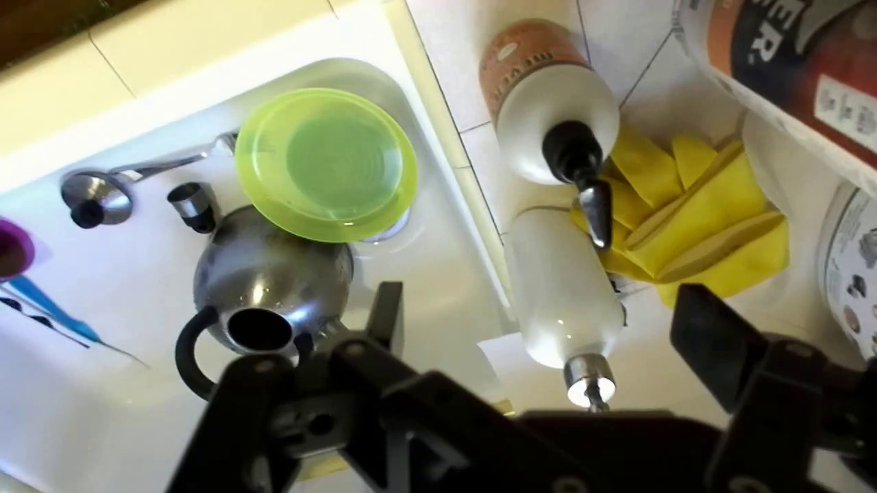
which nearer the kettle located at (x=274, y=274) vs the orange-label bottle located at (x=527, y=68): orange-label bottle
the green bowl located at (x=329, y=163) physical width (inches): 7
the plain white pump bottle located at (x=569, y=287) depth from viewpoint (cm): 37
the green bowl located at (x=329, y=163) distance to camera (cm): 54
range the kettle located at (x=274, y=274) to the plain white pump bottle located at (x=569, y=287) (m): 0.36
